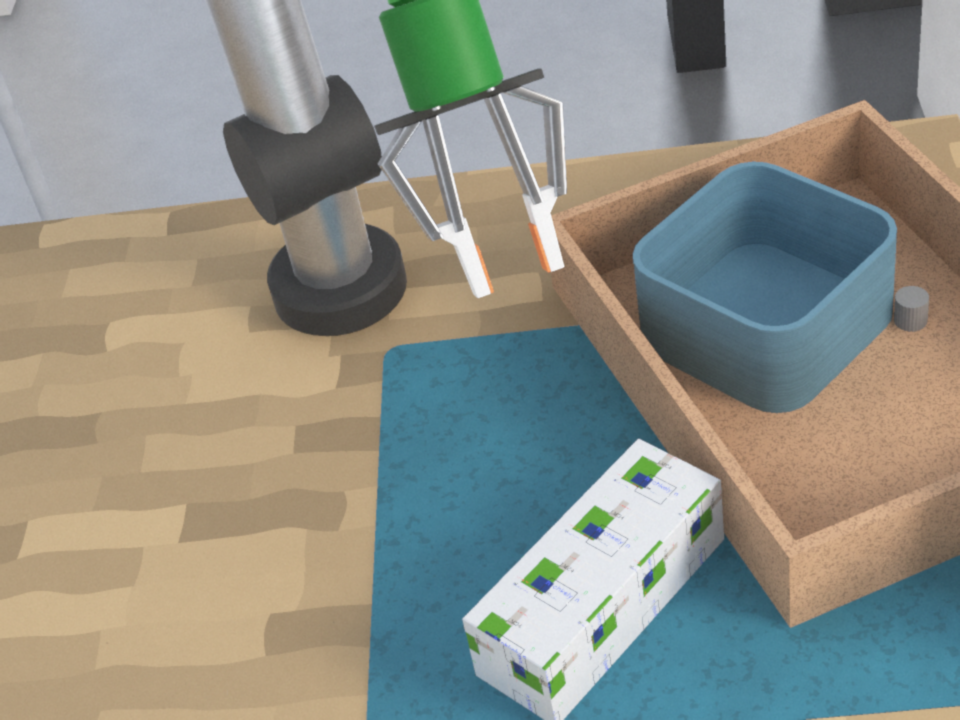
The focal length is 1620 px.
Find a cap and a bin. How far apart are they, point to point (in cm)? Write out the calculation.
Cap: at (911, 308), depth: about 125.4 cm
Bin: at (768, 276), depth: about 133.5 cm
Difference in the image plane: about 10.1 cm
Depth difference = 133.5 - 125.4 = 8.1 cm
Total distance = sqrt(difference in the image plane^2 + depth difference^2) = sqrt(10.1^2 + 8.1^2) = 12.9 cm
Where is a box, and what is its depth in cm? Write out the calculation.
Pixel: (595, 580)
Opposite edges: (496, 687), (693, 467)
Size in the image = sqrt((693 - 496)^2 + (687 - 467)^2) = 295 px
Real size: about 20.3 cm
Distance from the camera = focal length * real size / size in the image = 1620 * 20.3 / 295 = 111.5 cm
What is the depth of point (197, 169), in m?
2.71
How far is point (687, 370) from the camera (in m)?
1.27
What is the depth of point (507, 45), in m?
2.85
